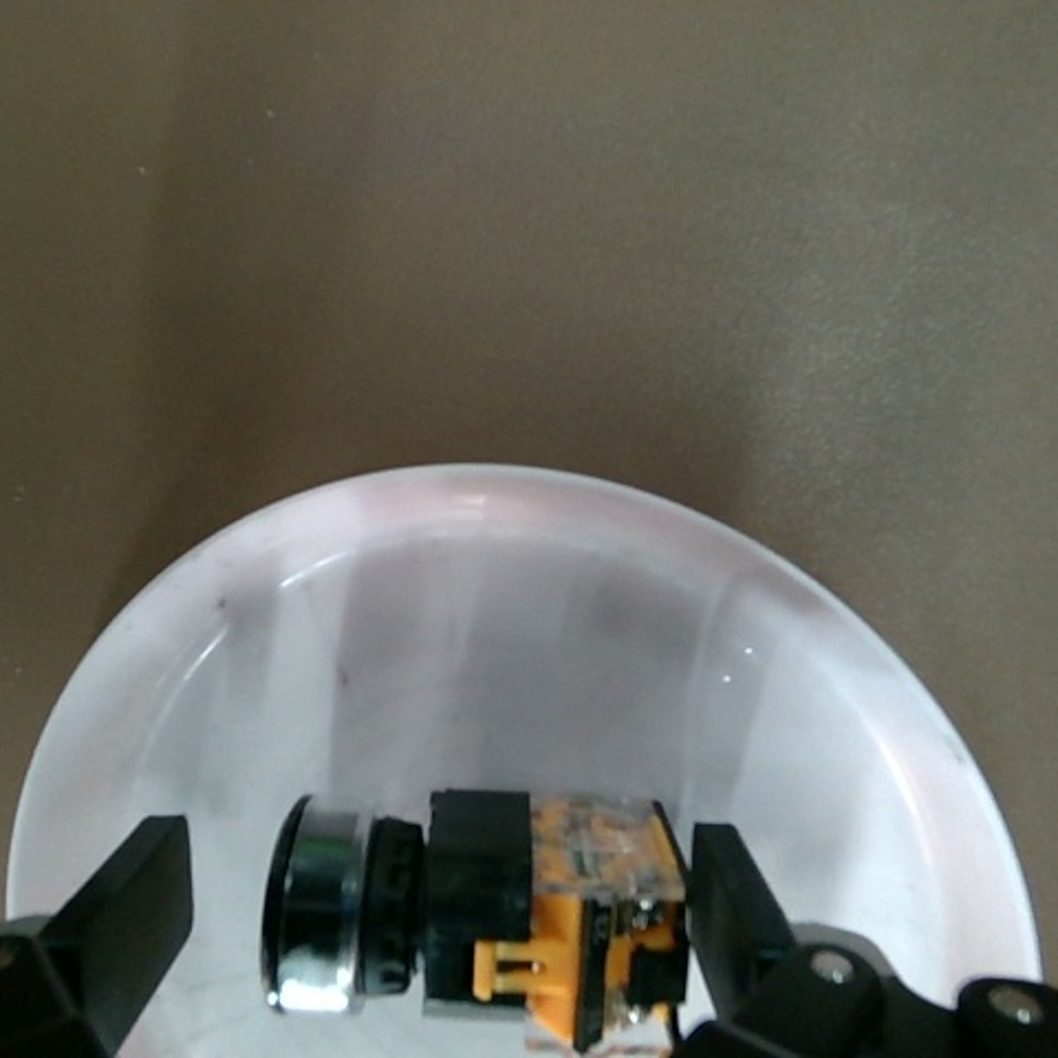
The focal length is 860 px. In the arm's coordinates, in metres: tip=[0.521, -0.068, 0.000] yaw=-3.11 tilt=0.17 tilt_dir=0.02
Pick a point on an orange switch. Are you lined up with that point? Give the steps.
Orange switch: at (503, 913)
Spot straight below the gripper: (449, 843)
Error right in the picture ~ 0.015 m
Error up in the picture ~ 0.004 m
Picture right, in the arm's axes = (cos(yaw), sin(yaw)) = (cos(-3.11), sin(-3.11)) = (-1.000, -0.032)
Picture up, in the arm's axes = (-sin(yaw), cos(yaw)) = (0.032, -1.000)
Move = error right * picture right + error up * picture up = 0.015 * (-1.000, -0.032) + 0.004 * (0.032, -1.000) = (-0.015, -0.004) m
Target = tip + move = (0.521, -0.068) + (-0.015, -0.004) = (0.506, -0.072) m
Distance to move = sqrt((-0.015)**2 + (-0.004)**2) = 0.016 m
Lined up (within 0.02 m)? 0.016 < 0.02, so yes
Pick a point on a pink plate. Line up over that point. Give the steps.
Pink plate: at (525, 574)
Spot straight below the gripper: (449, 843)
Error right in the picture ~ 0.015 m
Error up in the picture ~ 0.052 m
Picture right, in the arm's axes = (cos(yaw), sin(yaw)) = (cos(-3.11), sin(-3.11)) = (-1.000, -0.032)
Picture up, in the arm's axes = (-sin(yaw), cos(yaw)) = (0.032, -1.000)
Move = error right * picture right + error up * picture up = 0.015 * (-1.000, -0.032) + 0.052 * (0.032, -1.000) = (-0.013, -0.052) m
Target = tip + move = (0.521, -0.068) + (-0.013, -0.052) = (0.508, -0.120) m
Distance to move = sqrt((-0.013)**2 + (-0.052)**2) = 0.054 m
Lined up already (within 0.02 m)? 0.054 >= 0.02, so no
